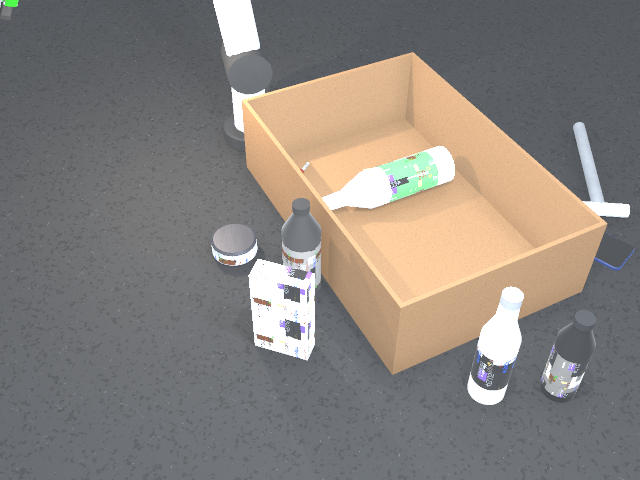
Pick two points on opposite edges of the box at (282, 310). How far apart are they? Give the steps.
Physical size ≈ 10.1 cm
Edge pixels: (252, 310), (314, 310)
Apparent size = 314 - 252 = 62 px
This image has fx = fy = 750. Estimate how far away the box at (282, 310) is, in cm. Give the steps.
Depth = focal length · physical size / apparent size = 750 · 10.1 / 62 = 122.2 cm
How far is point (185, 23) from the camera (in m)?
2.04
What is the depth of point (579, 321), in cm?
108.2
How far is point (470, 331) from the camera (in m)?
1.26
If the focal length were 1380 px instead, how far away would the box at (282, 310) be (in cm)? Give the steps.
Depth = focal length · physical size / apparent size = 1380 · 10.1 / 62 = 224.8 cm
